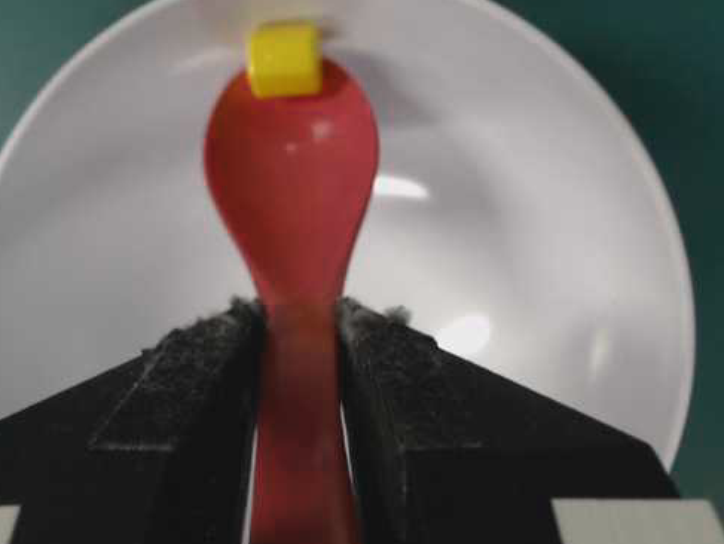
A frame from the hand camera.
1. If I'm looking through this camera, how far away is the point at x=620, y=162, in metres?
about 0.213 metres
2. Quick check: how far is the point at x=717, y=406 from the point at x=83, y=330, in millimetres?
about 169 millimetres
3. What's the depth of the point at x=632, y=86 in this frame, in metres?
about 0.273 metres
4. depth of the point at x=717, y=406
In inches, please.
about 10.4 inches
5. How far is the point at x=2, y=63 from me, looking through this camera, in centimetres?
about 29.3 centimetres
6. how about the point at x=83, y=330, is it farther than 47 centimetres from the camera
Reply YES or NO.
NO
